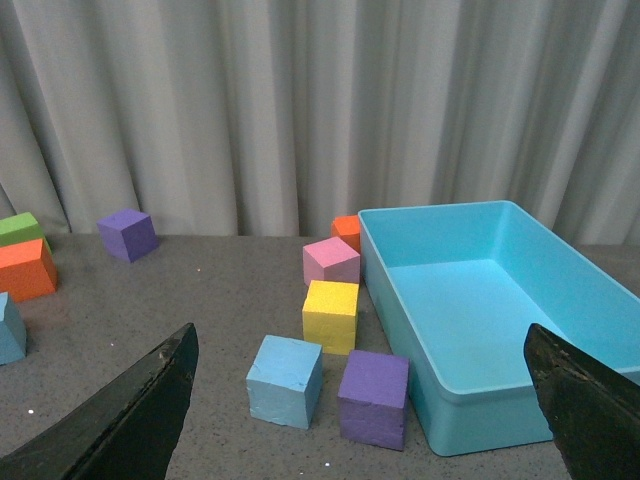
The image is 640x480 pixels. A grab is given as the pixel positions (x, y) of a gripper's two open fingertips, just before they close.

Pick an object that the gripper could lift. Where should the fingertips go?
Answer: [[243, 396], [329, 372]]

